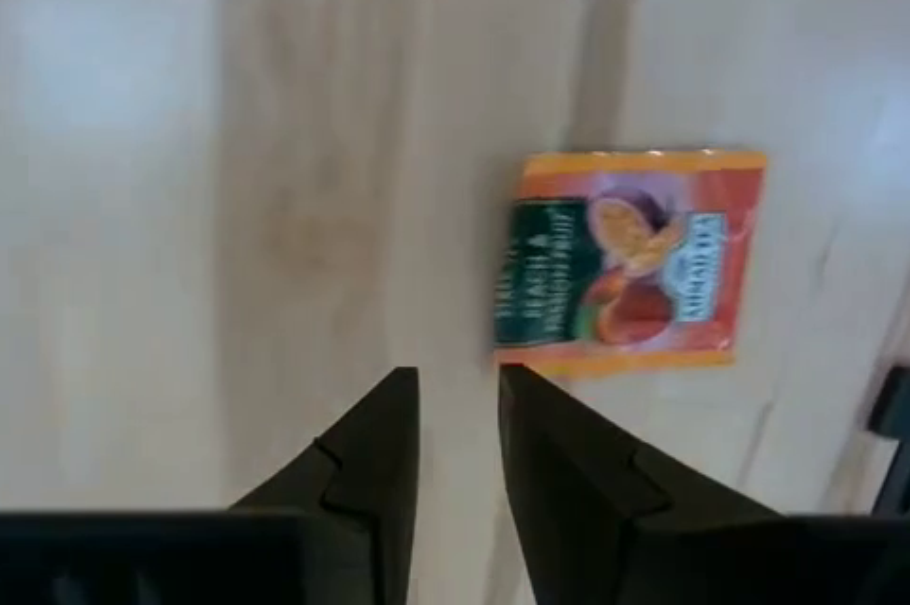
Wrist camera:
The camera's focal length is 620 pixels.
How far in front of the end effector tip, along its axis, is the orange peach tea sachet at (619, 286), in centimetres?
7.2cm
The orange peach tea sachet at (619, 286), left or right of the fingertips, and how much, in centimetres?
right: 5.2cm
